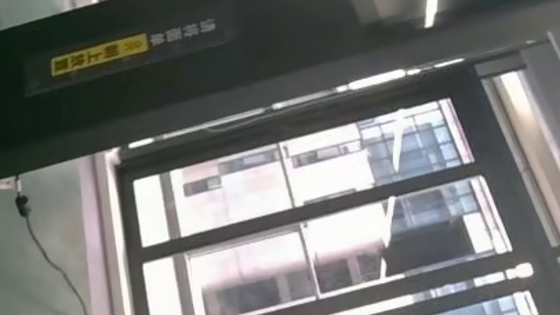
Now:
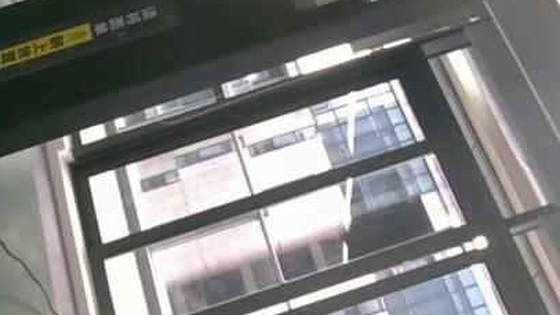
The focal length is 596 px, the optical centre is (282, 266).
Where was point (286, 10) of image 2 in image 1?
[349, 25]
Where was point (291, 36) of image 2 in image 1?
[355, 56]
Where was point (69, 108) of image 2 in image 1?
[119, 119]
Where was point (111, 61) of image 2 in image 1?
[165, 74]
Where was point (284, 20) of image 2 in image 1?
[346, 37]
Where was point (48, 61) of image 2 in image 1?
[102, 70]
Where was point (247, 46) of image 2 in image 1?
[308, 64]
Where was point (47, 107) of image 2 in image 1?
[97, 116]
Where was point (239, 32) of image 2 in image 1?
[300, 50]
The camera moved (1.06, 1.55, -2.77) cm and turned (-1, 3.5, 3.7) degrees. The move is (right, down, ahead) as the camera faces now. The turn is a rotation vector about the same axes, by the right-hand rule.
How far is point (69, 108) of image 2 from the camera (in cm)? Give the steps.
Same point in image 1: (119, 119)
Lens distortion: small
Without the rotation = (119, 119) rotated by (1, -3.5, -3.7) degrees = (69, 117)
Parallax in y = 117 - 108 = 9 px, too small to triangulate
Depth by eye: about 48.5 cm
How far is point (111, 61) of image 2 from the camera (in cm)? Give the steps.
Same point in image 1: (165, 74)
Lens distortion: small
Without the rotation = (165, 74) rotated by (1, -3.5, -3.7) degrees = (113, 69)
Parallax in y = 69 - 61 = 8 px, too small to triangulate
Depth by eye: about 49.2 cm
